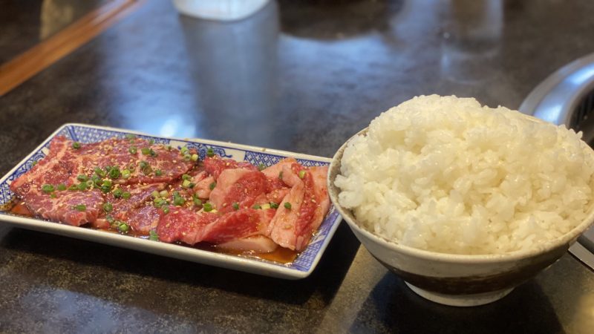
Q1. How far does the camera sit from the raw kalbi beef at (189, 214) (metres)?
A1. In camera coordinates, the raw kalbi beef at (189, 214) has a depth of 0.538m.

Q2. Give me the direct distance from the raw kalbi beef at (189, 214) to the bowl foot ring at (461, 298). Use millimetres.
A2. The raw kalbi beef at (189, 214) and the bowl foot ring at (461, 298) are 175mm apart.

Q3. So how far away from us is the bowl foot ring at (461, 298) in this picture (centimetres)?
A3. The camera sees the bowl foot ring at (461, 298) at a depth of 47.8cm.

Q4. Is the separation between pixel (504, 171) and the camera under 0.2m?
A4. no

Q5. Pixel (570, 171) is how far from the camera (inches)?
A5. Pixel (570, 171) appears at a camera distance of 17.6in.

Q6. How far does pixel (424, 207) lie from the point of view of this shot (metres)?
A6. In camera coordinates, pixel (424, 207) has a depth of 0.442m.

